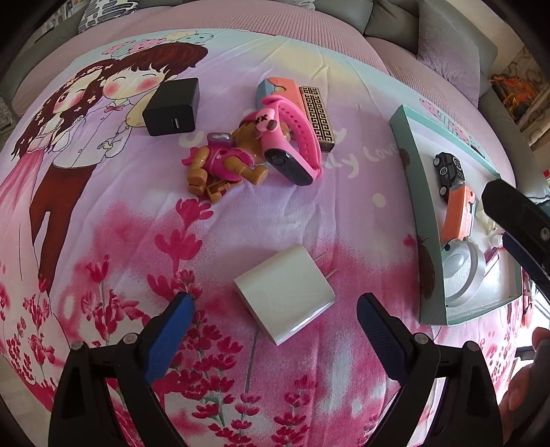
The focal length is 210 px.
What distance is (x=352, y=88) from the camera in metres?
0.209

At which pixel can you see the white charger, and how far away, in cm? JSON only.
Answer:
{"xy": [284, 295], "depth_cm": 10.3}

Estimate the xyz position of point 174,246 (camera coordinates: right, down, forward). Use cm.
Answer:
(-6.2, 0.6, 12.1)

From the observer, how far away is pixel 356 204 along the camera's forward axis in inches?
6.14

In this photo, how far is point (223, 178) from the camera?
0.130 meters

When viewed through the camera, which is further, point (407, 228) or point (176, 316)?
point (407, 228)

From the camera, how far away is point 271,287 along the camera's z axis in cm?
10.3

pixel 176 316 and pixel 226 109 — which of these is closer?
pixel 176 316

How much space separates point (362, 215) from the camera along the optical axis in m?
0.154

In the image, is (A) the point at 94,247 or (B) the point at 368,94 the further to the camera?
(B) the point at 368,94

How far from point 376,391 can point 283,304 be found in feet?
0.357

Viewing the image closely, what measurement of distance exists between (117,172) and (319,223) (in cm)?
16.1

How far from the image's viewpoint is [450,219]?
0.146 meters

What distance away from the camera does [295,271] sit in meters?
0.108

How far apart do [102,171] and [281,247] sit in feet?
0.512

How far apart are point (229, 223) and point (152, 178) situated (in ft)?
0.223

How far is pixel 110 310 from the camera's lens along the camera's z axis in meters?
0.099

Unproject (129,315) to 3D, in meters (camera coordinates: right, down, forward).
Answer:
(-0.089, 0.048, 0.101)
